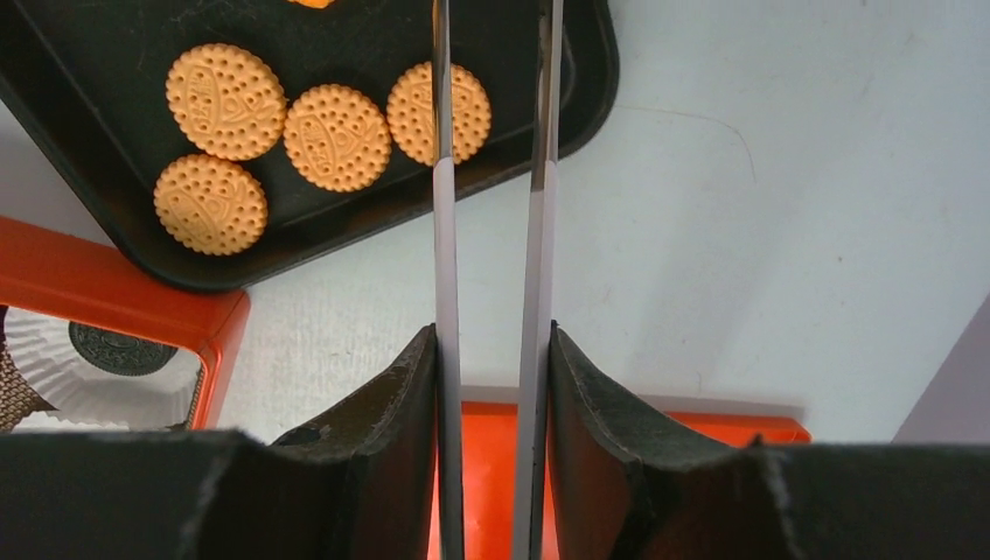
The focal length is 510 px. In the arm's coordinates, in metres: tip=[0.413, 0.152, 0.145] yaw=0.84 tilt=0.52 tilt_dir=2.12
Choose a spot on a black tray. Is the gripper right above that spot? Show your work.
Black tray: pixel (91, 51)
Spot straight below the gripper: (455, 218)
Offset right in the image ≈ -0.151 m
Offset up in the image ≈ 0.081 m
Image right, in the arm's axes = (cos(yaw), sin(yaw)) = (cos(0.84), sin(0.84)) = (0.667, 0.745)
Image up, in the arm's axes = (-sin(yaw), cos(yaw)) = (-0.745, 0.667)
Move = offset right × image right + offset up × image up = -0.151 × (0.667, 0.745) + 0.081 × (-0.745, 0.667) = (-0.161, -0.058) m
New position = tip + move = (0.413, 0.152) + (-0.161, -0.058) = (0.252, 0.094) m
Length of the move = √((-0.161)² + (-0.058)²) = 0.171 m
Lined up (within 0.02 m)? 0.171 ≥ 0.02, so no
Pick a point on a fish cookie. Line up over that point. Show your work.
Fish cookie: pixel (224, 93)
Spot straight below the gripper: (455, 218)
Offset right in the image ≈ -0.099 m
Offset up in the image ≈ 0.064 m
Image right, in the arm's axes = (cos(yaw), sin(yaw)) = (cos(0.84), sin(0.84)) = (0.667, 0.745)
Image up, in the arm's axes = (-sin(yaw), cos(yaw)) = (-0.745, 0.667)
Move = offset right × image right + offset up × image up = -0.099 × (0.667, 0.745) + 0.064 × (-0.745, 0.667) = (-0.114, -0.031) m
New position = tip + move = (0.413, 0.152) + (-0.114, -0.031) = (0.299, 0.121) m
Length of the move = √((-0.114)² + (-0.031)²) = 0.118 m
Lined up before moving (within 0.02 m)? 0.118 ≥ 0.02, so no
